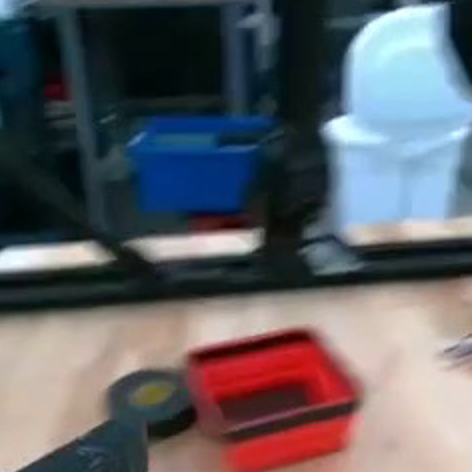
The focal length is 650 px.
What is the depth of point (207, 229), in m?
2.120
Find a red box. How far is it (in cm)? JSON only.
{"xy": [273, 385], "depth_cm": 55.0}
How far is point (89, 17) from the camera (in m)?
2.362
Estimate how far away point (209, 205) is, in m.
2.061
